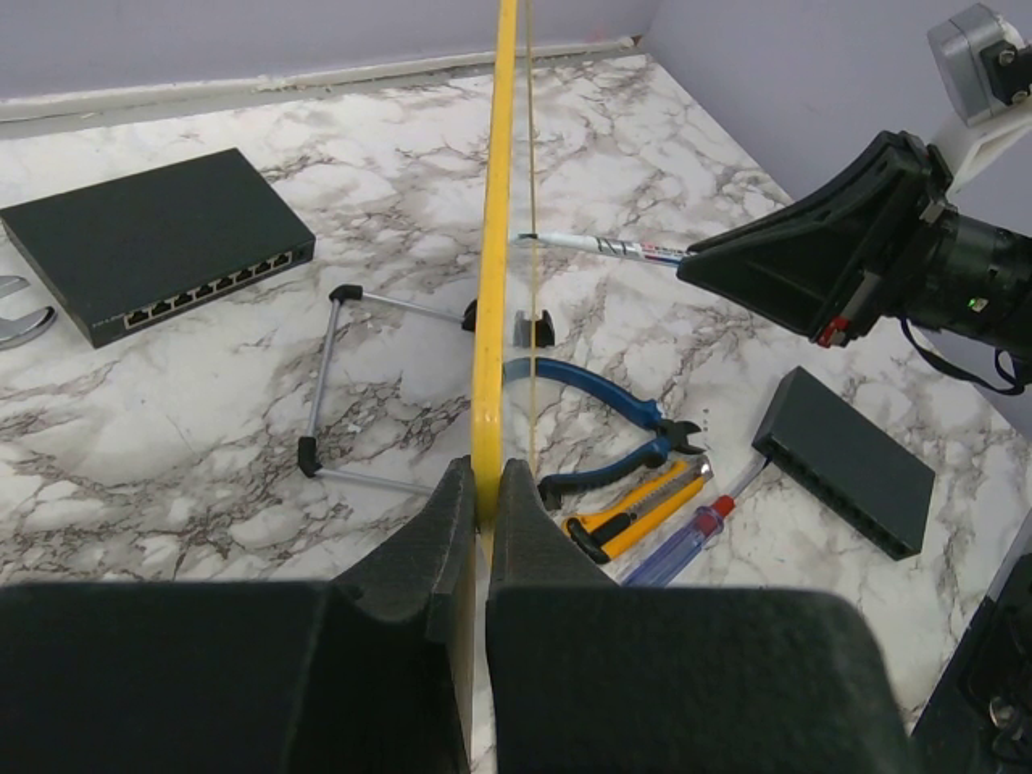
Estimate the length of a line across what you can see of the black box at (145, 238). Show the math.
True span ~ 15.9 cm
Edges: (44, 281), (270, 187)
Span in the image = sqrt((270 - 44)**2 + (281 - 187)**2) = 245 px
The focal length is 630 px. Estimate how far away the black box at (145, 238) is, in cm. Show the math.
Distance = focal length * true span / span in the image = 630 * 15.9 / 245 = 40.9 cm
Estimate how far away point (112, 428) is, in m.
0.362
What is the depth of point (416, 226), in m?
0.530
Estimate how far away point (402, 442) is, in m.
0.421
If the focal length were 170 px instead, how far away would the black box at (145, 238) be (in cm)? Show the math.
Distance = focal length * true span / span in the image = 170 * 15.9 / 245 = 11.0 cm
